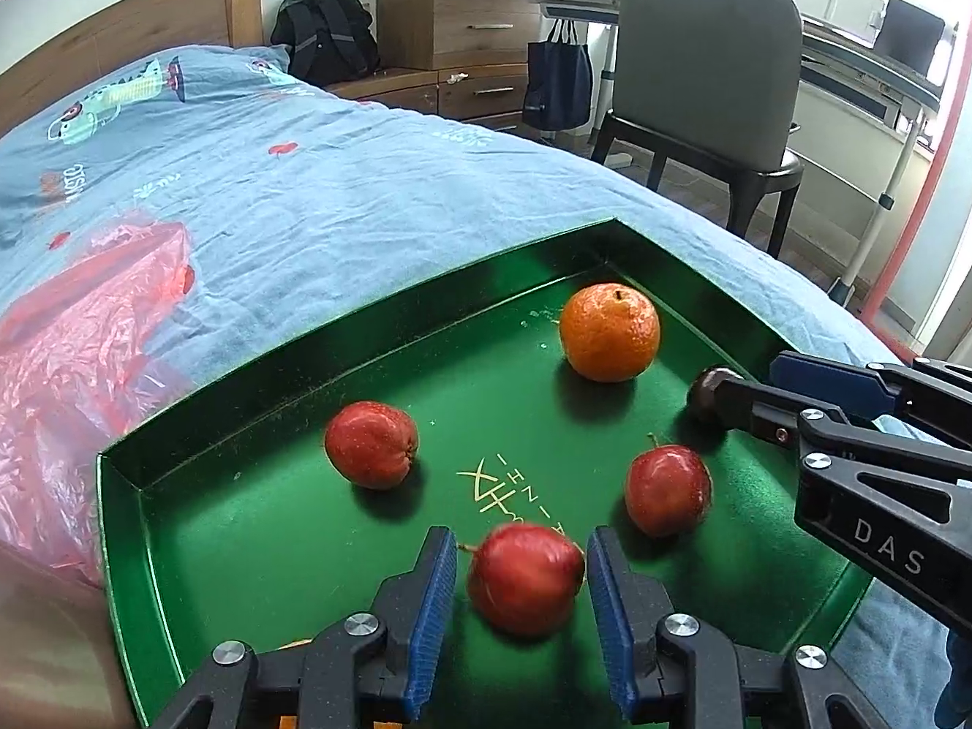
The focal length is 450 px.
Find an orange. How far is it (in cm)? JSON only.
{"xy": [609, 333], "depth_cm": 17.9}
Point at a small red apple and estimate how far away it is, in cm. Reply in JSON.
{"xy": [525, 581], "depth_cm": 11.9}
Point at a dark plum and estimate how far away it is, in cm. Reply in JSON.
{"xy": [703, 398], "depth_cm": 18.3}
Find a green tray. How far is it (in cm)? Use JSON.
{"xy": [237, 516], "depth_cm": 15.6}
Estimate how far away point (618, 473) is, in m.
0.177
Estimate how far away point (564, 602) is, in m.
0.124
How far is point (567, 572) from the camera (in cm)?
12.3
